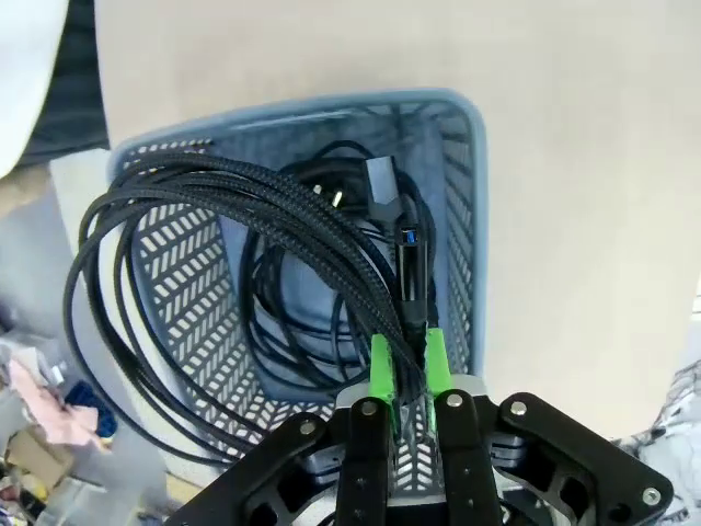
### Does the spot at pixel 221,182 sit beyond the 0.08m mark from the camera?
Yep

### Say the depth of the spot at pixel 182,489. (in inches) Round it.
About 84in

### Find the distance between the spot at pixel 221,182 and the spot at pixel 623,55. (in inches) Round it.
About 13in

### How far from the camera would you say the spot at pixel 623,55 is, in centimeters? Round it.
About 25cm

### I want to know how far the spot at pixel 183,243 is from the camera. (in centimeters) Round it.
About 30cm

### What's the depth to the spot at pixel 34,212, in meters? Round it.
About 1.49m

